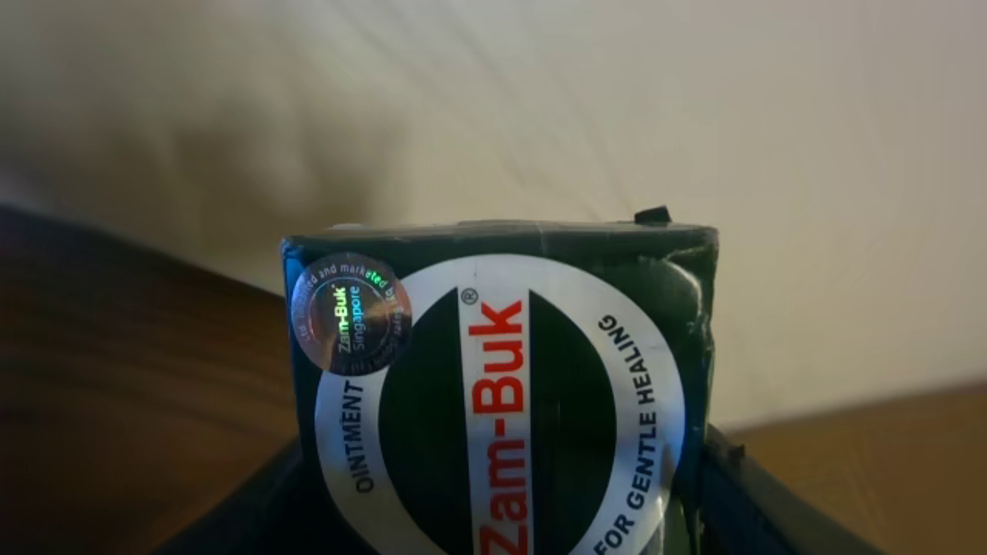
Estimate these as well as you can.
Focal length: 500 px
the green packet at x=501, y=339 in-plane gripper correction (metres; positive means left and down): [-0.002, -0.034]
